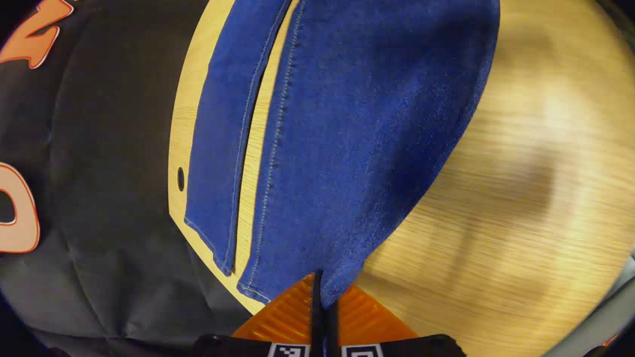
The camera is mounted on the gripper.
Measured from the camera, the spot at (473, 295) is 92 mm away.
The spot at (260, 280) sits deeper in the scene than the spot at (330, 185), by 66 mm.
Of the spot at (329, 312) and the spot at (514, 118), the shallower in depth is the spot at (514, 118).
